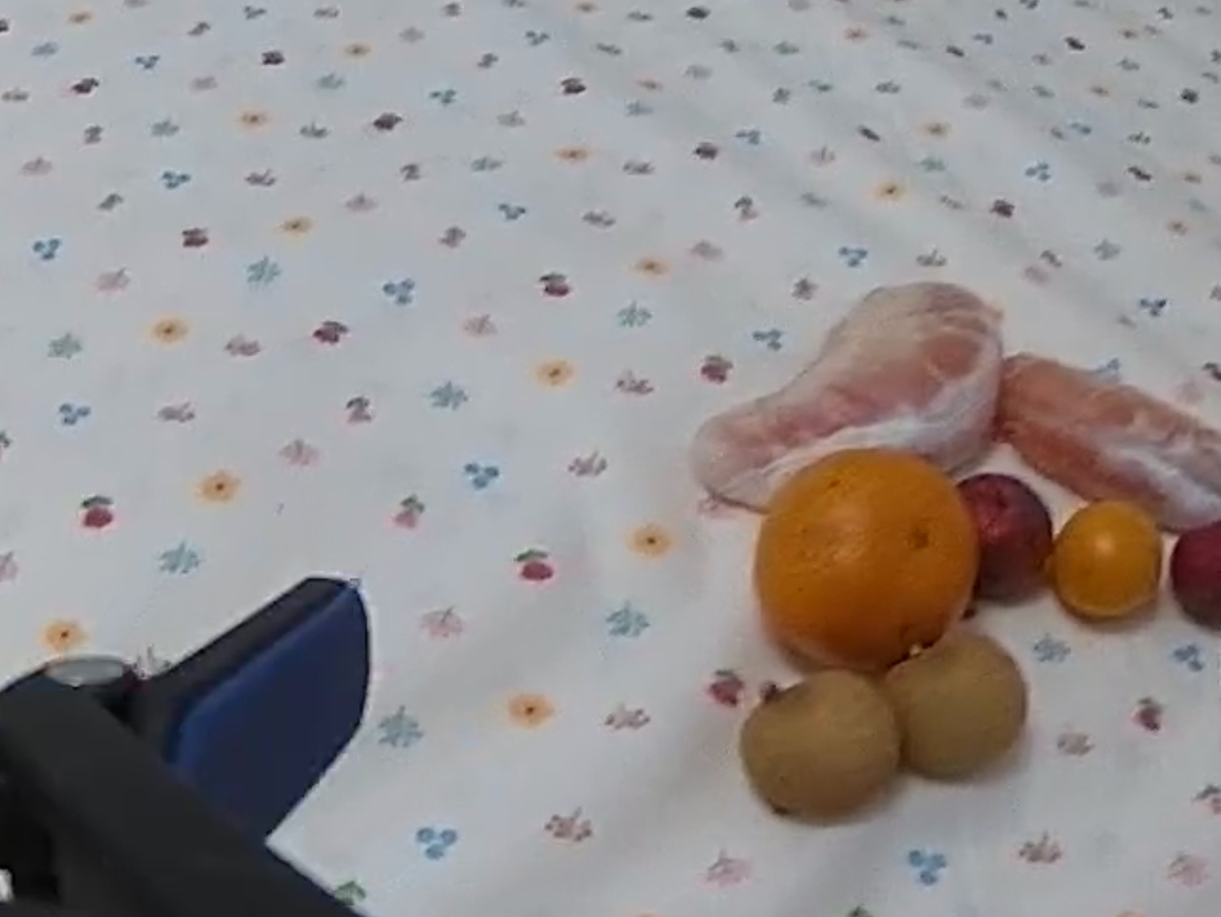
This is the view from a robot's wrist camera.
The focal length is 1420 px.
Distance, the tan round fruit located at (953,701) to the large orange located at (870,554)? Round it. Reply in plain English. Straight-line distance, the tan round fruit located at (953,701) to the large orange located at (870,554): 3cm.
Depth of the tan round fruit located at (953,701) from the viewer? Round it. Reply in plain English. Along the camera's viewing axis, the tan round fruit located at (953,701) is 25cm out.
